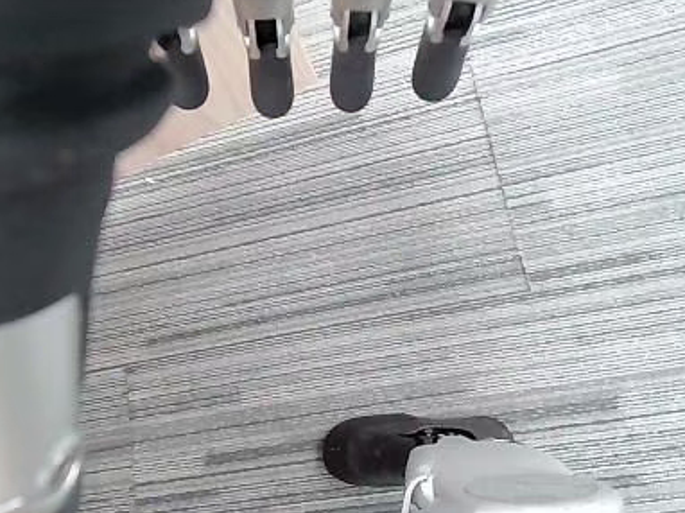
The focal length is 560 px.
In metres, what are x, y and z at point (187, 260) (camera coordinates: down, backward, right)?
(0.005, -0.606, -0.171)

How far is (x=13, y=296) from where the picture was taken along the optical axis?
5.7 centimetres

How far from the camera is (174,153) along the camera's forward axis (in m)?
0.631

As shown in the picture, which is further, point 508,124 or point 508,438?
point 508,124

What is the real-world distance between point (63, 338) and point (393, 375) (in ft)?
1.704

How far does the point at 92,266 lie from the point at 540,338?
21.62 inches

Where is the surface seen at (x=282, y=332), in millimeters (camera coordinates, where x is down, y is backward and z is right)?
(79, -583, -62)

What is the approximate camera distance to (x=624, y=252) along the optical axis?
1.896ft

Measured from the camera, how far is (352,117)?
2.035ft

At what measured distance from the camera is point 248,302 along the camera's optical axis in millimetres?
592

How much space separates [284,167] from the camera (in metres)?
0.616

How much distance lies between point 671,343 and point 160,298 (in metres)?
0.489

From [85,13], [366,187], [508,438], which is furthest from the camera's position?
[366,187]

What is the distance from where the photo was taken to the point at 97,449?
57.8 cm

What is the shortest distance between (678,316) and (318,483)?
36.0 centimetres

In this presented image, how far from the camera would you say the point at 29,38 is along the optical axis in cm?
4.6

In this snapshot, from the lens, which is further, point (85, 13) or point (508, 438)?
point (508, 438)

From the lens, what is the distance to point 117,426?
580 mm

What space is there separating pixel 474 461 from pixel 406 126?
378mm

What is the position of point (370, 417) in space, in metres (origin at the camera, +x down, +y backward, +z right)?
(0.154, -0.553, 0.025)

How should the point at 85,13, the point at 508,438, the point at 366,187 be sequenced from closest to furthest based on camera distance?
the point at 85,13 → the point at 508,438 → the point at 366,187

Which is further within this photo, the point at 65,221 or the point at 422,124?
the point at 422,124

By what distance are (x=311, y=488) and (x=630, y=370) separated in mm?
309
